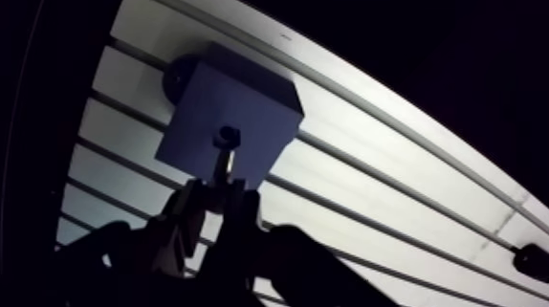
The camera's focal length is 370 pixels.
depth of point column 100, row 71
277 mm
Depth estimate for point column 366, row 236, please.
374 mm
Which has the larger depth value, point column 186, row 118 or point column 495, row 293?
point column 495, row 293
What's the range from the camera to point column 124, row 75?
281 mm
